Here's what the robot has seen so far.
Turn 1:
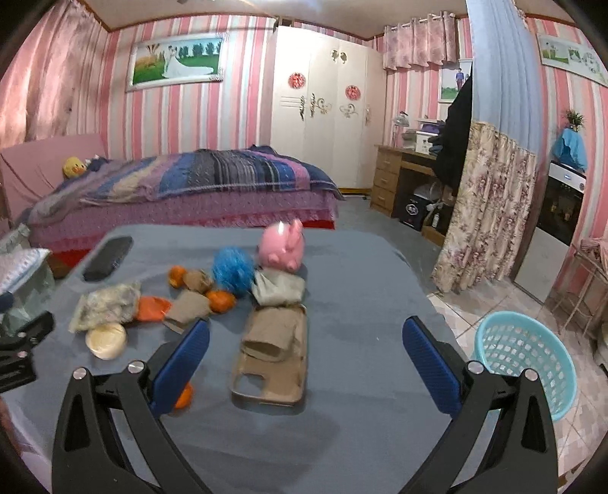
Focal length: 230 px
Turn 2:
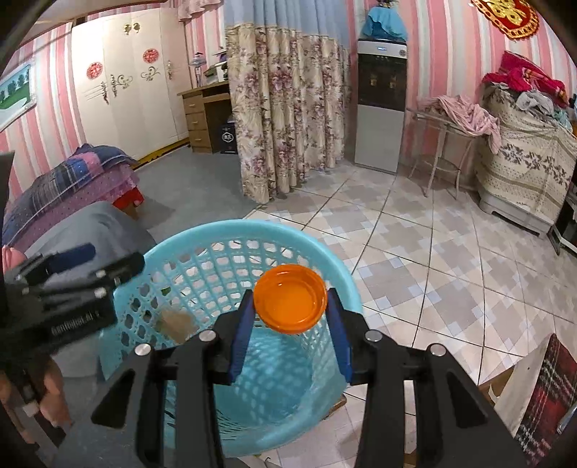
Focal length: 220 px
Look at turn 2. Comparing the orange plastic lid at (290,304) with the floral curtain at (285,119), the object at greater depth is the floral curtain.
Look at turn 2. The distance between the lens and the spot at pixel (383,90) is 4.0 ft.
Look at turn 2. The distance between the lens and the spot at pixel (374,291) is 2.5 ft.
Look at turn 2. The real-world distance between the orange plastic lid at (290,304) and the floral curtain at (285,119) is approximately 3.6 ft.
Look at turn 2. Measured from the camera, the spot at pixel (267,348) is 1.2 ft away.
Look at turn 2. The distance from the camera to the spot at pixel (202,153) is 7.2 ft.
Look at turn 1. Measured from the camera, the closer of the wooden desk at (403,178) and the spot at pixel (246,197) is the spot at pixel (246,197).
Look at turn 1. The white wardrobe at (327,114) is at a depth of 8.2 ft.
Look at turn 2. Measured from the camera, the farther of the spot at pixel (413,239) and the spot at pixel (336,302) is the spot at pixel (413,239).
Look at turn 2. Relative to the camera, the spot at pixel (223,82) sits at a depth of 5.0 ft.
